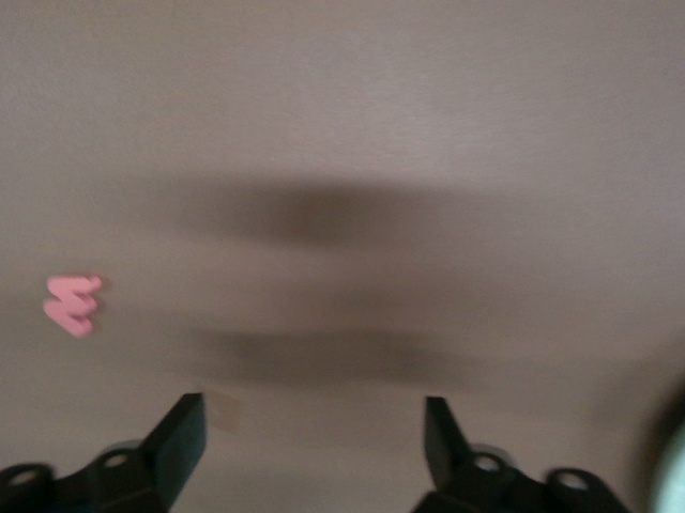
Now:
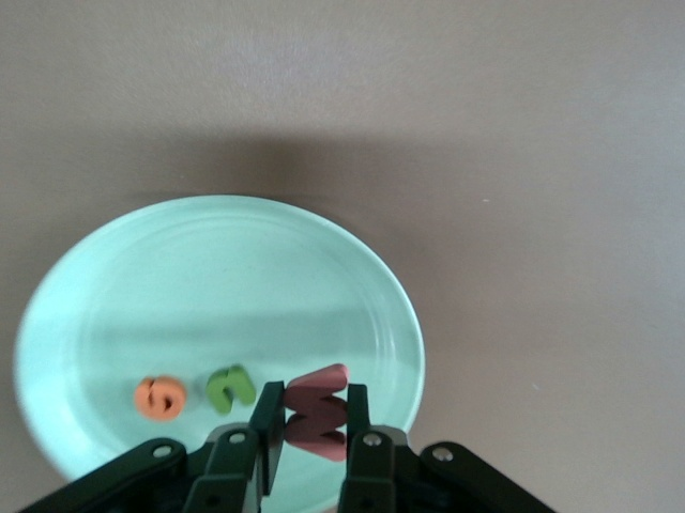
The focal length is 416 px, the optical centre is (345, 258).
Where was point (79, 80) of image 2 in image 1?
out of view
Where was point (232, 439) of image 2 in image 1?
on the gripper
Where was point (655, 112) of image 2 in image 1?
out of view
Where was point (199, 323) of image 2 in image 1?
out of view
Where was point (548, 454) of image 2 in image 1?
out of view
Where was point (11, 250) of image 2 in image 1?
[641, 346]
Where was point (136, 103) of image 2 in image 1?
out of view
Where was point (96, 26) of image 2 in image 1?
out of view
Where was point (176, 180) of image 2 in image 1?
out of view
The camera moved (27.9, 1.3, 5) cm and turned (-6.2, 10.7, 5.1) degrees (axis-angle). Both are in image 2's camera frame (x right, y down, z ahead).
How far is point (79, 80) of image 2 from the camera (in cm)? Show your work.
Same point in image 1: out of view, so can't triangulate
Depth by eye ≈ 18.0 cm
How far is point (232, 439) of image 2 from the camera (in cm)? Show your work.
Same point in image 1: it moves with the camera, so can't triangulate
Depth by eye ≈ 11.7 cm
